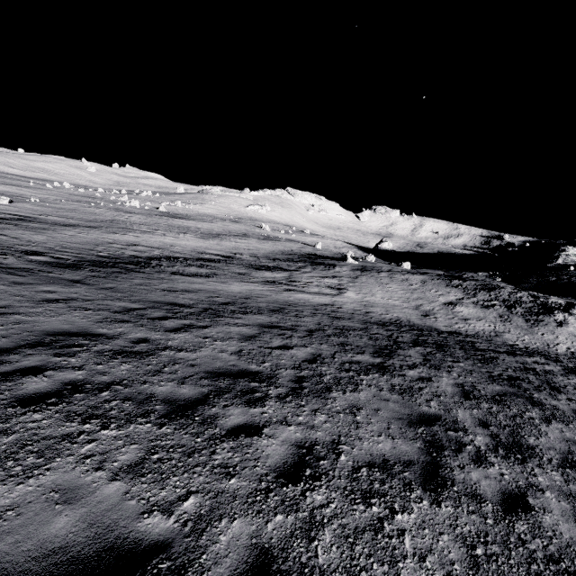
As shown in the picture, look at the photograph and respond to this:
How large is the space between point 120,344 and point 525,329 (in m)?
21.8

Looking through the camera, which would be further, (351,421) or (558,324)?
(558,324)

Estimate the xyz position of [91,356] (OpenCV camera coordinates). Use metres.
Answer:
(-4.16, 1.46, 6.09)

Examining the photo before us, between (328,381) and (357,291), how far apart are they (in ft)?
51.9

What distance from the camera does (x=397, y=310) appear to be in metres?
18.5

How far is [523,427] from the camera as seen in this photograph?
648cm

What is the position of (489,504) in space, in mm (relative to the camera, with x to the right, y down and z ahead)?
(2873, 3091, 4113)

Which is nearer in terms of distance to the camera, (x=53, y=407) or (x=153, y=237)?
(x=53, y=407)

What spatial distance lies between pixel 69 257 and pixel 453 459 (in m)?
18.9

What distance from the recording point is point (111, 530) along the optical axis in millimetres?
2852

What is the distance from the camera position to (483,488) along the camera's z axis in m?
4.41

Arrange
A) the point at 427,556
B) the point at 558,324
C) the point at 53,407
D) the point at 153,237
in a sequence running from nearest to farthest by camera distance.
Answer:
the point at 427,556, the point at 53,407, the point at 558,324, the point at 153,237

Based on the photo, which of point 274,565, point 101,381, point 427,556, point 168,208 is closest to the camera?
point 274,565

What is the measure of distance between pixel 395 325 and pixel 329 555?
1275 centimetres

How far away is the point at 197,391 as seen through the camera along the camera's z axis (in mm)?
5543

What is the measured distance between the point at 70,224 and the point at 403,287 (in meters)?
31.9

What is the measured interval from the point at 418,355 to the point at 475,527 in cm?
699

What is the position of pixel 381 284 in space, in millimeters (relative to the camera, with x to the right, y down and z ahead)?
(7934, -268, 24531)

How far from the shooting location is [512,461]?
205 inches

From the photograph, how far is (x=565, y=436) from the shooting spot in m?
6.40

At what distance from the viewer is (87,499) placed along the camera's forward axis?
3105mm

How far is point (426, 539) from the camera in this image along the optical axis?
3402mm
